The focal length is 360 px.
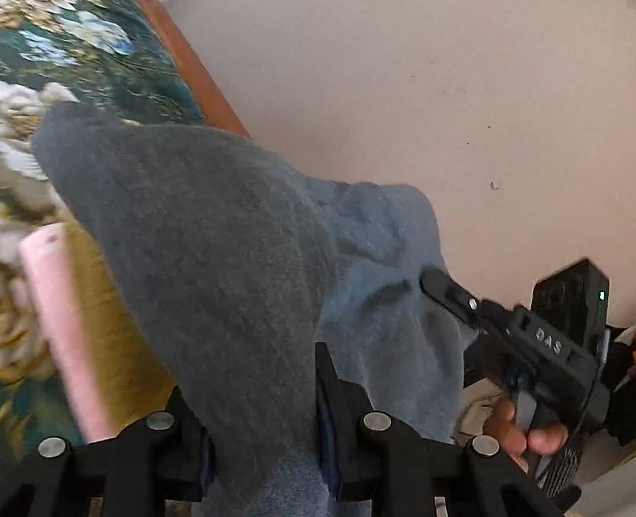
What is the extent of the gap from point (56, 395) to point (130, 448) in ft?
0.781

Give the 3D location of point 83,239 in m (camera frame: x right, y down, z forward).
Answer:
(-0.169, -0.014, 0.224)

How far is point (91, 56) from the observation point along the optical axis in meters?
0.504

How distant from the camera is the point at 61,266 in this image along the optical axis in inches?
9.47

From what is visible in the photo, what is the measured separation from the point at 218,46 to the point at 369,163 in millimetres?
1398

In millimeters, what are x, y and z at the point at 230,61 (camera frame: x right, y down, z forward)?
(-539, -1299, 2090)

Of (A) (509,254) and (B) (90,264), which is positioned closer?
(B) (90,264)

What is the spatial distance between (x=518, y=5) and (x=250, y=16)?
66.40 inches

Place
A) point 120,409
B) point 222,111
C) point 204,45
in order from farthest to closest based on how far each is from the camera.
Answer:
point 204,45
point 222,111
point 120,409

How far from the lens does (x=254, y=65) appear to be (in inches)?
79.40

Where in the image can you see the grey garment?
(199,264)

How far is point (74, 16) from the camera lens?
20.64 inches

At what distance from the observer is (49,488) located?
45 mm

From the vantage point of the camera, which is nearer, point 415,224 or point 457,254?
point 415,224

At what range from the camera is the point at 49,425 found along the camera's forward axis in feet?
0.658

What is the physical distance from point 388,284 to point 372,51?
6.217 feet

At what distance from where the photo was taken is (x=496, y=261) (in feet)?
5.010

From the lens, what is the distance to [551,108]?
1356mm
